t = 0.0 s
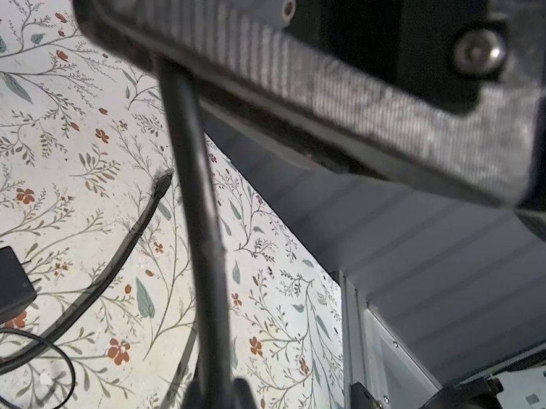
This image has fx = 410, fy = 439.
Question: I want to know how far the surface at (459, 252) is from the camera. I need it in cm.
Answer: 68.7 centimeters.

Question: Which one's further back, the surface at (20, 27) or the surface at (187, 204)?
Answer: The surface at (20, 27).

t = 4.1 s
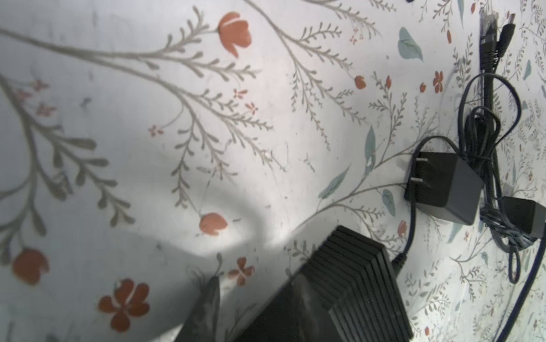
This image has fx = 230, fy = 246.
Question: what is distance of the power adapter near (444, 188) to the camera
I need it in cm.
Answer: 15.5 centimeters.

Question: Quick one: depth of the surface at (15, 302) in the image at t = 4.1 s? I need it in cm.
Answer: 6.4 centimeters.

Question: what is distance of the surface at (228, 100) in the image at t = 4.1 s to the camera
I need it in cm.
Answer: 9.3 centimeters.

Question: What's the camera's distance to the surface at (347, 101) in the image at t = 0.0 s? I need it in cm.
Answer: 6.8 centimeters.

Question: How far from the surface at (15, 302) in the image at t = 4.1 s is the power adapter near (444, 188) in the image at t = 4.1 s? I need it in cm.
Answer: 20.9 centimeters.

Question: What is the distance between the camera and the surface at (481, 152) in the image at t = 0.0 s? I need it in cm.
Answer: 7.7 centimeters.

